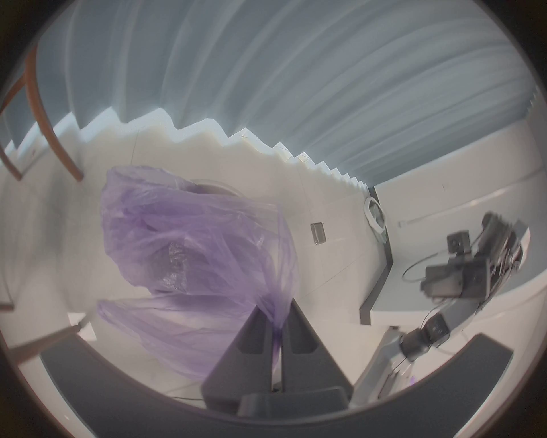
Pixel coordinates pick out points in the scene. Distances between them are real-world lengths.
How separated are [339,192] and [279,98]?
2.954ft

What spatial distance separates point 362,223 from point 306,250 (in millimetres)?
921

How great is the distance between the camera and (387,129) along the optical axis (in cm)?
64.1

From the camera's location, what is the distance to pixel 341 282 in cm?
85.1

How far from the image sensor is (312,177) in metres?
0.963

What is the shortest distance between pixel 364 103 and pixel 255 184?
0.603 meters

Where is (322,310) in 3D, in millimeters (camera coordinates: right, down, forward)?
(258, 479, 682)

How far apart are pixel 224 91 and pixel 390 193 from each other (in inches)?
74.45

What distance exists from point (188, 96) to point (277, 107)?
33.4 centimetres

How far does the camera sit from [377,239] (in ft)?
4.881

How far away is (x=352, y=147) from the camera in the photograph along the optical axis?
32.02 inches

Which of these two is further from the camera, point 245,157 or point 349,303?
point 349,303

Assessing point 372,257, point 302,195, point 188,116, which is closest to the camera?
point 188,116

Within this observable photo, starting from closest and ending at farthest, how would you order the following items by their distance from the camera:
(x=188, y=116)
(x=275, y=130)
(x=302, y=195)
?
1. (x=188, y=116)
2. (x=275, y=130)
3. (x=302, y=195)

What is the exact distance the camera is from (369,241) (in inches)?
52.45

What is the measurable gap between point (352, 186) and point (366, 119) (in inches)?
33.57

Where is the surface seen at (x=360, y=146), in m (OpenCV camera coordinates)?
(0.547, -0.463, 0.794)

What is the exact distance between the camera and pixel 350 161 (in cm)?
98.9

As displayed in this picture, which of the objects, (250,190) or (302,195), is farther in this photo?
(302,195)

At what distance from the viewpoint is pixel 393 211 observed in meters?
1.473

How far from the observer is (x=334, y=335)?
0.685 m

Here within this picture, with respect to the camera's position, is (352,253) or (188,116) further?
(352,253)

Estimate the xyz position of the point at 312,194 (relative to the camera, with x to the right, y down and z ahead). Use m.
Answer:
(0.237, -0.155, 0.896)
